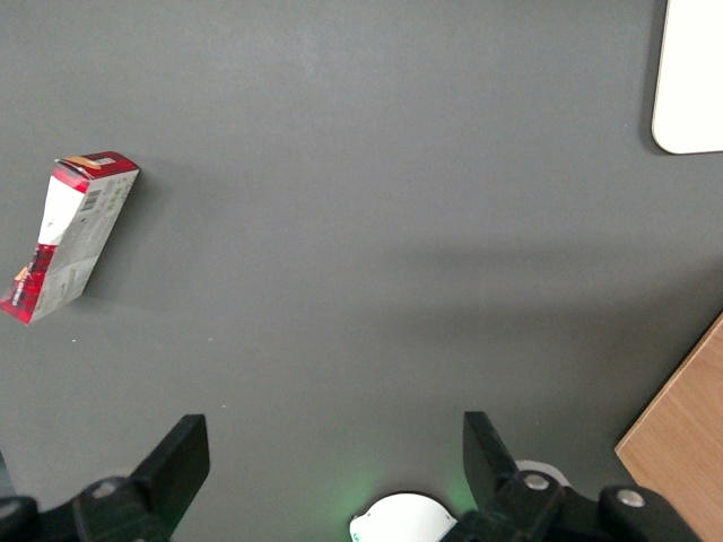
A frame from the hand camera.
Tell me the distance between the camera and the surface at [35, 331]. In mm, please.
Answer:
636
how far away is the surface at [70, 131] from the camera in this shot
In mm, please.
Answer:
542
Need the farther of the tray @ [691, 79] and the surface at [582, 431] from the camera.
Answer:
surface at [582, 431]
